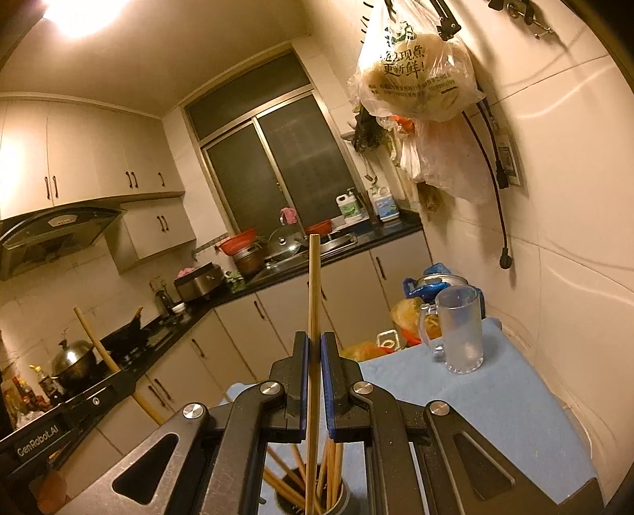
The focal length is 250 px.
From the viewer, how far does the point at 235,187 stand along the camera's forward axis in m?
1.998

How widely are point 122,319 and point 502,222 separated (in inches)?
78.88

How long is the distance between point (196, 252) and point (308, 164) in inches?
48.94

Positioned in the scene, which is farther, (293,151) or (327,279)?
(293,151)

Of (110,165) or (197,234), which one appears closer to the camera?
(110,165)

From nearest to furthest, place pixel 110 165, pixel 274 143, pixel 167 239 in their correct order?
1. pixel 110 165
2. pixel 167 239
3. pixel 274 143

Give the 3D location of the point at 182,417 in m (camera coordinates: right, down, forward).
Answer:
(-0.043, 0.051, 0.058)

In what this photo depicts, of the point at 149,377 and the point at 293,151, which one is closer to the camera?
the point at 149,377

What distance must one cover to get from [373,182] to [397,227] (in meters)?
0.444

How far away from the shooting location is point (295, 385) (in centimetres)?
8.4

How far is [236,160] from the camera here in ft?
6.369

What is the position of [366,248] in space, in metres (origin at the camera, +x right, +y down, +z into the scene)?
(0.276, -0.054, 1.369)

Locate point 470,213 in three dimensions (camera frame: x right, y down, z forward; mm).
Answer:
(479, -145, 662)

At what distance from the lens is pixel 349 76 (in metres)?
1.278

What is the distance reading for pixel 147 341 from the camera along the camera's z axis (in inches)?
45.20

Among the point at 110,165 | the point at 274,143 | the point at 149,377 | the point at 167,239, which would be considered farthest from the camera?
the point at 274,143

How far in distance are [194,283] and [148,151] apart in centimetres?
118.3

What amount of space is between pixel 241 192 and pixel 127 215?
0.985 m

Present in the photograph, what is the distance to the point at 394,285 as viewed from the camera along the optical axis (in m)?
1.400

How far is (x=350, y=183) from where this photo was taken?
1916 mm

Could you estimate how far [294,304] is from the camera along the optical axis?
1.496m

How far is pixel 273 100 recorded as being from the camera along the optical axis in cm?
177.9

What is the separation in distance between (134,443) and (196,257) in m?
1.701
